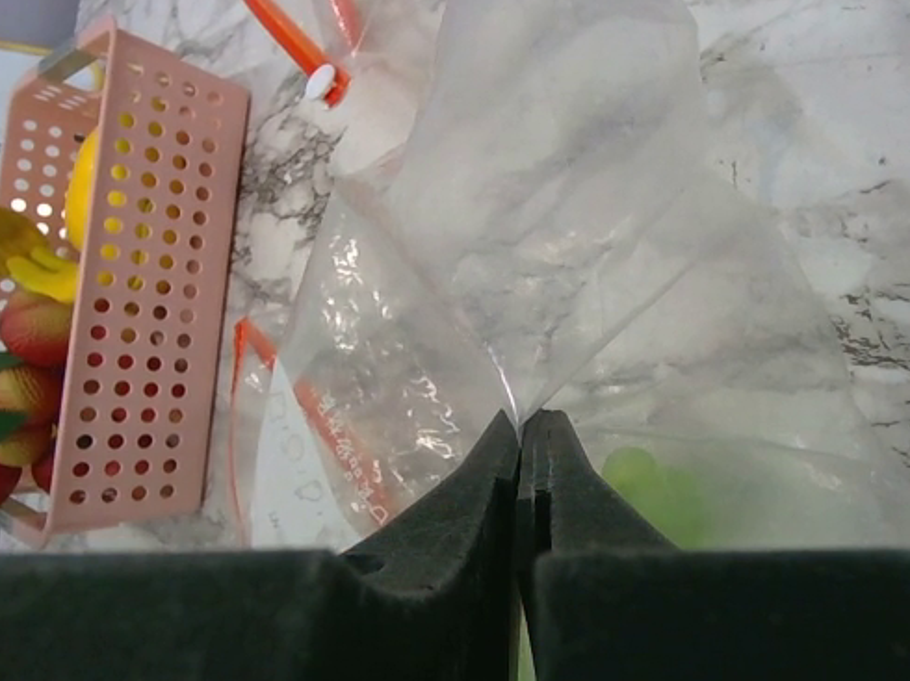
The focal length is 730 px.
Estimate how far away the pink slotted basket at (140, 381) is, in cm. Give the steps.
Physical span ≈ 27.1 cm
Edges: (78, 529), (135, 37)
Apparent span = √((135 - 78)² + (529 - 37)²) = 495 px
Distance from the camera = focal length · physical span / apparent span = 730 · 27.1 / 495 = 40.0 cm
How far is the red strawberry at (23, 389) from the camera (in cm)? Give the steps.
Physical span ≈ 2.6 cm
Edges: (16, 411), (31, 365)
Apparent span = √((31 - 16)² + (411 - 365)²) = 48 px
Distance from the camera = focal length · physical span / apparent span = 730 · 2.6 / 48 = 39.5 cm
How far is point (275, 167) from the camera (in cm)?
43.3
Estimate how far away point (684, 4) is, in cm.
25.8
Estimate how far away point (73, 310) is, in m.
0.409
